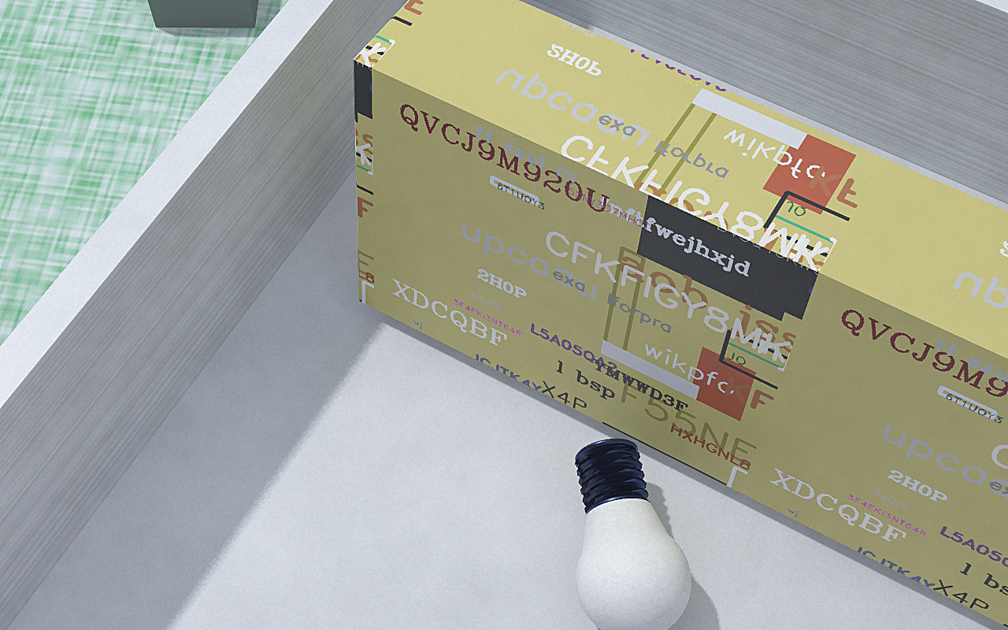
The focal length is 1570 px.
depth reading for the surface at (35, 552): 39.0 cm
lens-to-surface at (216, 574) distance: 40.1 cm
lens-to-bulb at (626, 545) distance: 37.5 cm
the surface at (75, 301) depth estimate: 35.8 cm
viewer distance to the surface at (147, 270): 37.8 cm
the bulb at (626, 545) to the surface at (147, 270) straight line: 13.3 cm
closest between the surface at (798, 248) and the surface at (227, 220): the surface at (798, 248)
